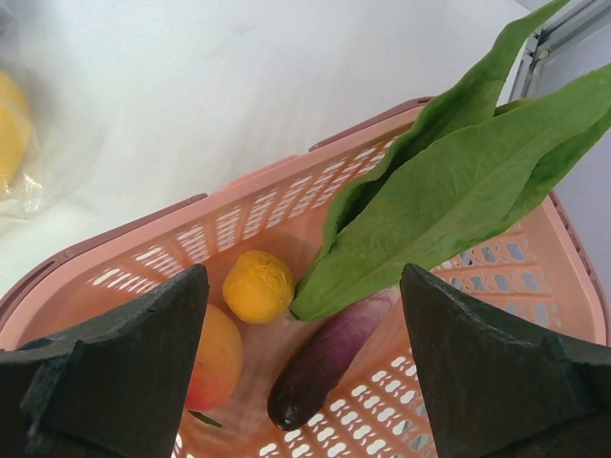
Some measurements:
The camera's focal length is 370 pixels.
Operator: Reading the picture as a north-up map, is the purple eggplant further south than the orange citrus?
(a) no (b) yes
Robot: (b) yes
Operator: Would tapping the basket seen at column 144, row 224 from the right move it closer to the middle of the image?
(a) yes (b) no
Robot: (b) no
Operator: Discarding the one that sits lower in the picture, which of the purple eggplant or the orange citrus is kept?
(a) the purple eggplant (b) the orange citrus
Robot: (b) the orange citrus
